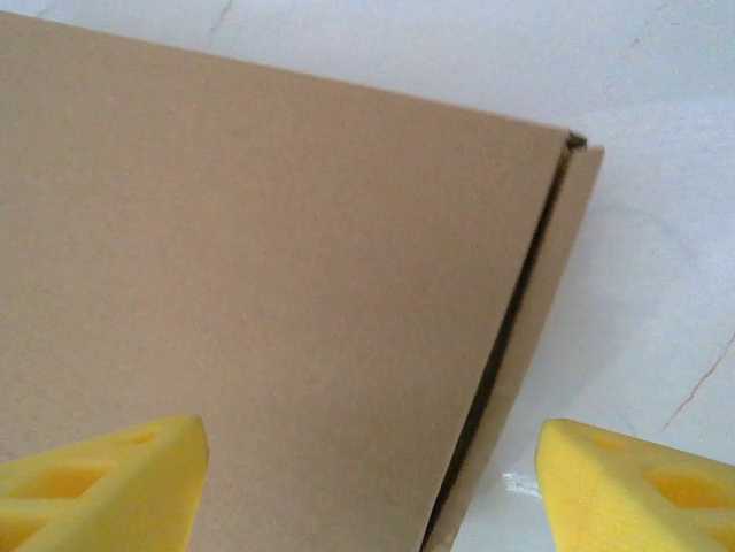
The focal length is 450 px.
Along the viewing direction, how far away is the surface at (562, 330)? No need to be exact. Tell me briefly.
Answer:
Looks like 17 cm.
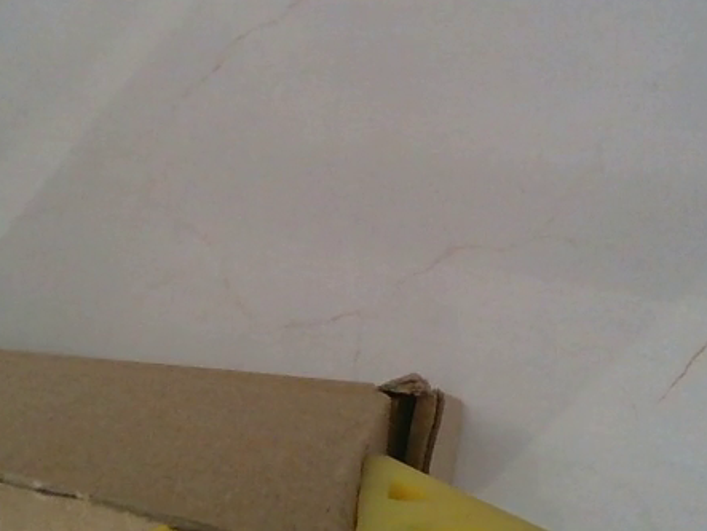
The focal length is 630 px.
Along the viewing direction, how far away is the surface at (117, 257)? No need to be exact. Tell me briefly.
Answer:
Looks like 32 cm.
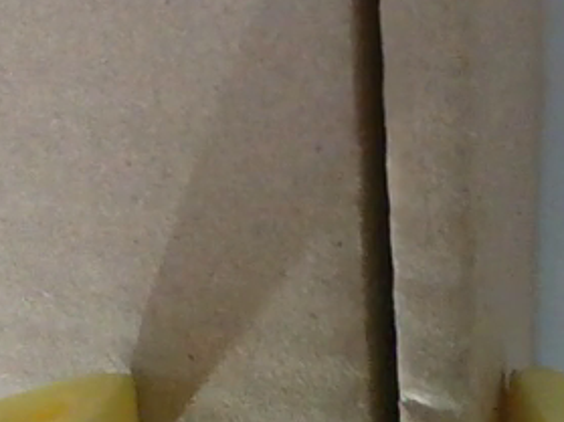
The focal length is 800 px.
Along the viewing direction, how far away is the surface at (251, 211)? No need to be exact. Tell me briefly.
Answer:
Looks like 8 cm.
